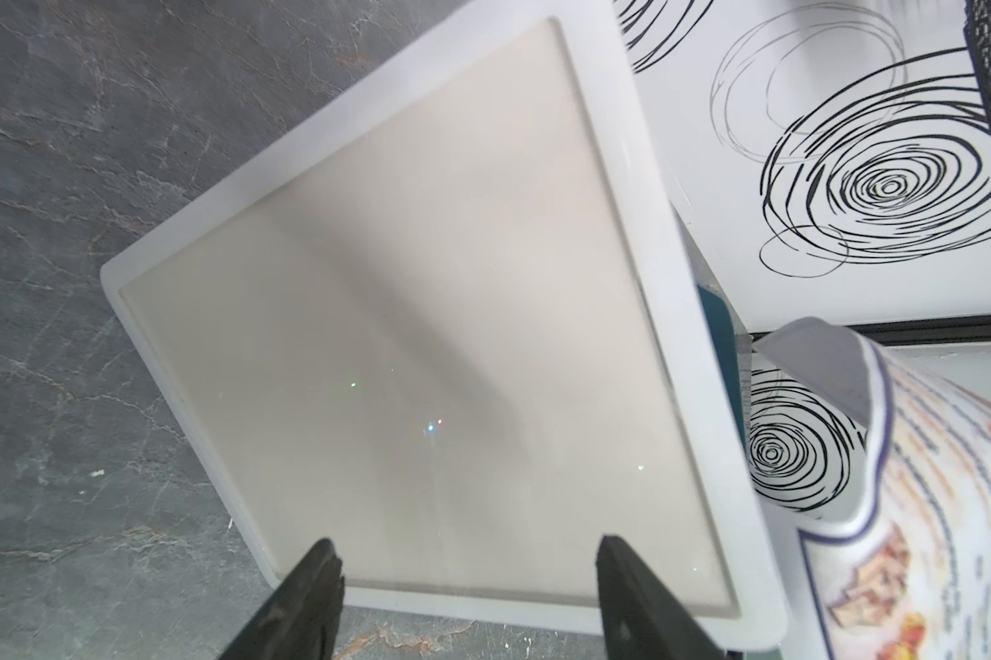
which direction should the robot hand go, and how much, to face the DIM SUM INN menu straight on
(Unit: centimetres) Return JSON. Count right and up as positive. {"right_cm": 13.4, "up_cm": -4.0}
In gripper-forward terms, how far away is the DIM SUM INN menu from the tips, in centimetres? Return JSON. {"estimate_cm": 0.8}
